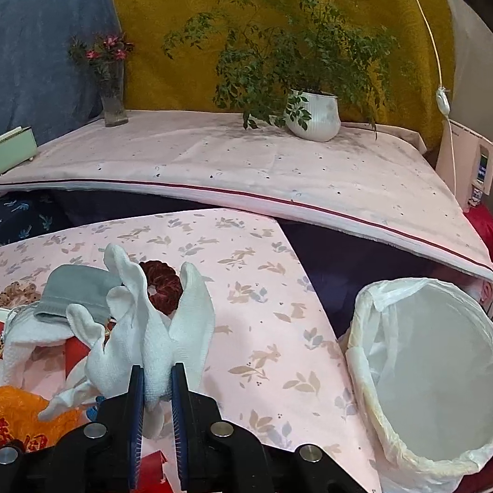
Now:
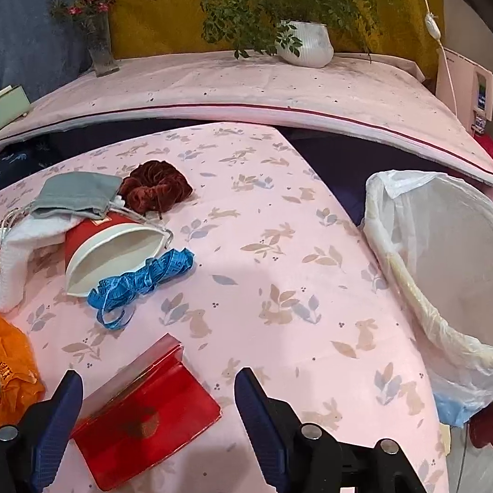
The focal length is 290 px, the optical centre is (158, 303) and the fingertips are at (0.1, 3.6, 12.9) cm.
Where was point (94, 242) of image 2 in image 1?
[93, 361]
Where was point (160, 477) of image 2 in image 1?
out of view
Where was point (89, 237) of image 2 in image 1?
[88, 354]
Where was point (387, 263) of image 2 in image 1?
[360, 391]
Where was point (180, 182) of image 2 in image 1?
[178, 291]
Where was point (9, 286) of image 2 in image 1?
[11, 378]
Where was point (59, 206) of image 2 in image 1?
[62, 314]
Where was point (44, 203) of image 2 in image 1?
[48, 307]
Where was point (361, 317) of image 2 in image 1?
[327, 442]
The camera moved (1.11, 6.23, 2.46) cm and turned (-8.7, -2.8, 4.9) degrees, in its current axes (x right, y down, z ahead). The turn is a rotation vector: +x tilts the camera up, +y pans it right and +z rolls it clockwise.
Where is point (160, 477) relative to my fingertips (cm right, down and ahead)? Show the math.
Match in image 1: out of view, so can't triangulate
Depth by eye ≈ 15.0 cm
Right of the camera ≈ 0.1 cm
Down from the camera ≈ 10.4 cm
From the fingertips = (right, down, depth) - fingertips = (0.1, 10.4, 15.0) - (0.1, 3.6, 12.9) = (0.0, 6.8, 2.1) cm
Is that point where the fingertips would close? no
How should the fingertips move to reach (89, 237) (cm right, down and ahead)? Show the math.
Match in image 1: (88, 354)
Lens distortion: small
Without the rotation = (88, 354) rotated by (8.7, 2.8, -4.9) degrees = (106, 314)
Parallax in y = 314 - 237 = 77 px
Pixels from centre = 314 - 303 = 11 px
Depth = (focal length · move down - pixels from centre · move ahead) / parallax = (290 · 6.23 - 11 · 2.46) / 77 = (1806.7 - 27.06) / 77 = 1779.64 / 77 = 23.1 cm
Right of the camera ≈ -5.8 cm
Down from the camera ≈ -5.5 cm
From the fingertips = (right, down, depth) - fingertips = (-5.8, -5.5, 23.1) - (0.1, 3.6, 12.9) = (-5.9, -9.1, 10.2) cm
Is that point where the fingertips would close? no
